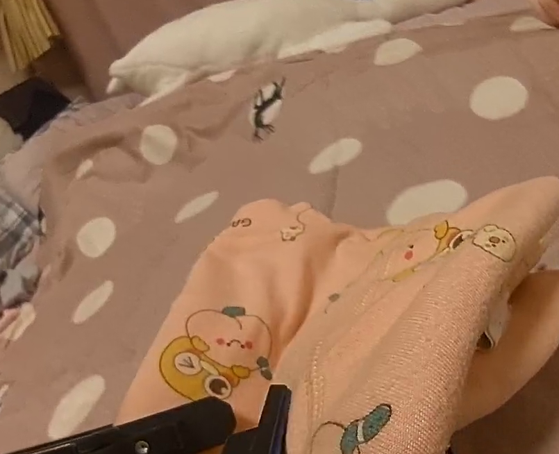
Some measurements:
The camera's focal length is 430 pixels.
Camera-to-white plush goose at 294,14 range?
74.4 centimetres.
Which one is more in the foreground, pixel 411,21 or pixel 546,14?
Pixel 546,14.
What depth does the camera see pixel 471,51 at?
46.6 centimetres.
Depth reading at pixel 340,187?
42.0 centimetres.
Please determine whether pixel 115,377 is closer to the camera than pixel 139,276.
Yes.
